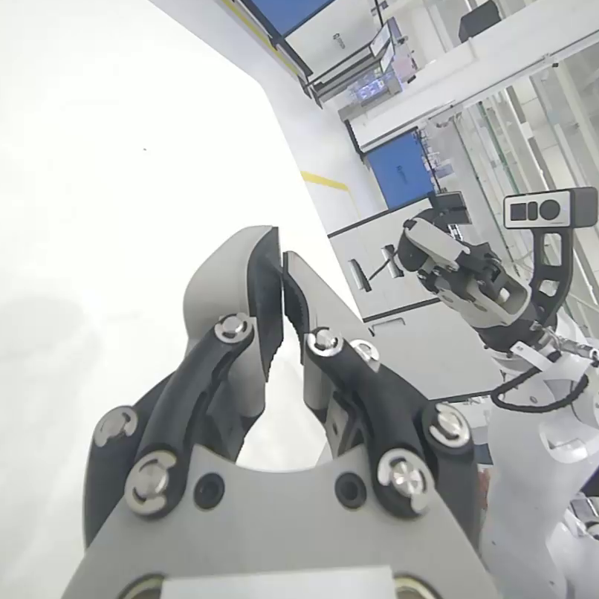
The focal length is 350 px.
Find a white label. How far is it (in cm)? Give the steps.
Location: (336, 594)
Edge pixels: (161, 594), (394, 594)
Span in the image = 394 - 161 = 233 px
Physical span: about 3.4 cm
Distance = focal length * physical span / span in the image = 350 * 3.4 / 233 = 5.1 cm
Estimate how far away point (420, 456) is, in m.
0.06
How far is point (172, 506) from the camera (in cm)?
5.8
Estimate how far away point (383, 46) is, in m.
3.19
